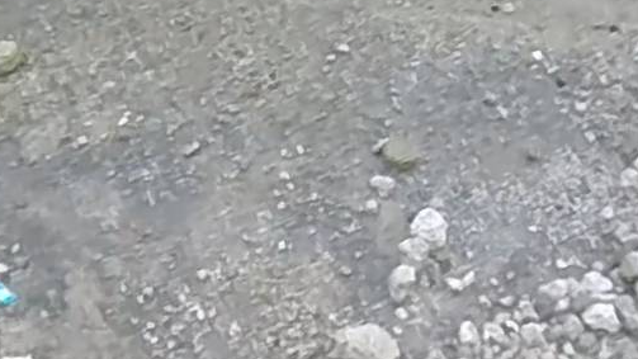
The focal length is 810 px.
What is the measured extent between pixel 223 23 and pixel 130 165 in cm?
40.0

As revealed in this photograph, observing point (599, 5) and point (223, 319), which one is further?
point (599, 5)

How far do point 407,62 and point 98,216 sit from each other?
699 millimetres

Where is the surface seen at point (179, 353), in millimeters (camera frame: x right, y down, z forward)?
(-234, 294, 1408)

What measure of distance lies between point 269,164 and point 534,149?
524 mm

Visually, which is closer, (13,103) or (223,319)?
(223,319)

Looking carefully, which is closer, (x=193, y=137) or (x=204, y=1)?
(x=193, y=137)

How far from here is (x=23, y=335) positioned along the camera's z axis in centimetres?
144.2

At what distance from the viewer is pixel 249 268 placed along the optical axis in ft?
4.848

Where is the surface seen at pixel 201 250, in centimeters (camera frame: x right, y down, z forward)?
(-21.3, 12.9, 150.8)

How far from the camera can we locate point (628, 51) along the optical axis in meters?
1.633

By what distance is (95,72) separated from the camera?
5.771 feet

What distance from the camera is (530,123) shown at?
161.7 centimetres

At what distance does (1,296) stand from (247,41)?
707mm

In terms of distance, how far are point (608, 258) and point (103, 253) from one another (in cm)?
92.0

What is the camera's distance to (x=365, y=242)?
149.8cm

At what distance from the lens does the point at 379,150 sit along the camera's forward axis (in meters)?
1.602

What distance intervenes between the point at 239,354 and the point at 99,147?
20.79 inches

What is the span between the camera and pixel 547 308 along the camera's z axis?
1.386 meters

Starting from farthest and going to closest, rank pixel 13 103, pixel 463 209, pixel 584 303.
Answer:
pixel 13 103 → pixel 463 209 → pixel 584 303

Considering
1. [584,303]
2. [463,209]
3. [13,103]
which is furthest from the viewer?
[13,103]

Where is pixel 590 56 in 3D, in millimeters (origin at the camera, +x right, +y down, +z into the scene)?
(576, -261, 1679)

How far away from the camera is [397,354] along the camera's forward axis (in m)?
1.346
